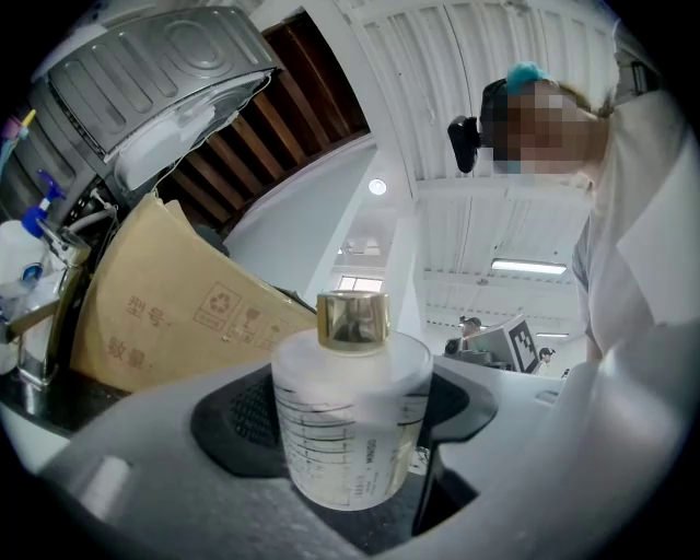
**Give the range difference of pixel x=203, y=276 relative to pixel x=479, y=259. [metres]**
Estimated -2.15 m.

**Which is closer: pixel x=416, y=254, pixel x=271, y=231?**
I'd say pixel x=271, y=231.

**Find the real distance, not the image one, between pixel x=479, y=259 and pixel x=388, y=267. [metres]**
Around 1.95 m, point to point.

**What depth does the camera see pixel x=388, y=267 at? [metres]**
That's 1.64 m.

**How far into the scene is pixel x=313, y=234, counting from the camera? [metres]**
Estimated at 0.92 m.

